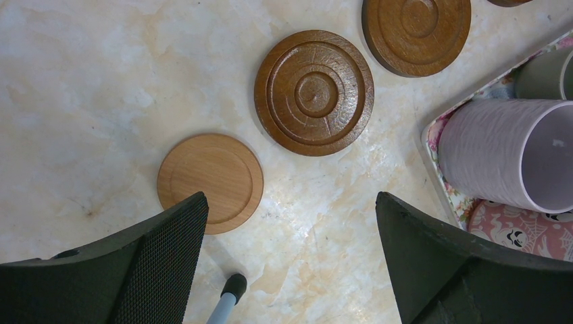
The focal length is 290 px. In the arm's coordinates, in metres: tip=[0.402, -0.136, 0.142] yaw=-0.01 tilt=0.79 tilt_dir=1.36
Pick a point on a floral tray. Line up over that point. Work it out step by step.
Floral tray: at (498, 89)
Spot straight below the gripper: (265, 170)
Gap right in the image ≈ 0.248 m
Gap up in the image ≈ 0.080 m
Image right, in the arm's axes = (cos(yaw), sin(yaw)) = (cos(-0.01), sin(-0.01)) = (1.000, -0.010)
Image up, in the arm's axes = (-sin(yaw), cos(yaw)) = (0.010, 1.000)
Move = gap right × image right + gap up × image up = 0.248 × (1.000, -0.010) + 0.080 × (0.010, 1.000) = (0.249, 0.078) m
New position = tip + move = (0.402, -0.136) + (0.249, 0.078) = (0.651, -0.058) m
Length of the move = √(0.249² + 0.078²) = 0.261 m
Lined up before moving (within 0.02 m)? 0.261 ≥ 0.02, so no
